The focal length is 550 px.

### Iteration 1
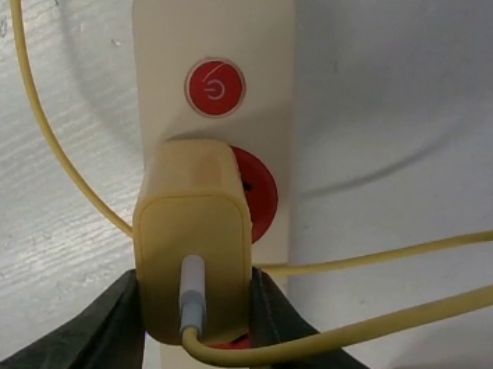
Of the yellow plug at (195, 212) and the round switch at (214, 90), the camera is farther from the round switch.

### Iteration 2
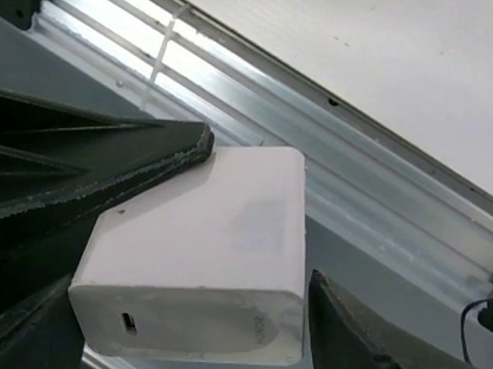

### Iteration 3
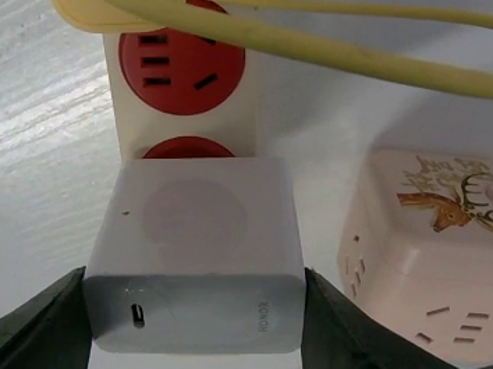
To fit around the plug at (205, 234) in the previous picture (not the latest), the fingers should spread 53 mm.
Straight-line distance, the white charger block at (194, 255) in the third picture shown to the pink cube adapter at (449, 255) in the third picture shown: 84 mm.
